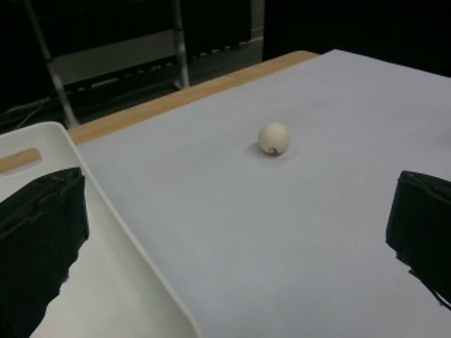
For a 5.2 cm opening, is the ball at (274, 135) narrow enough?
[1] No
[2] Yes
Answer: [2] Yes
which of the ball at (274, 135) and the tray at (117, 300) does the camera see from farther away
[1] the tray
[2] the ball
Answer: [2] the ball
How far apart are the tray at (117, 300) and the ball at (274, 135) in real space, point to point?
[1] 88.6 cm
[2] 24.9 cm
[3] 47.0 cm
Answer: [2] 24.9 cm
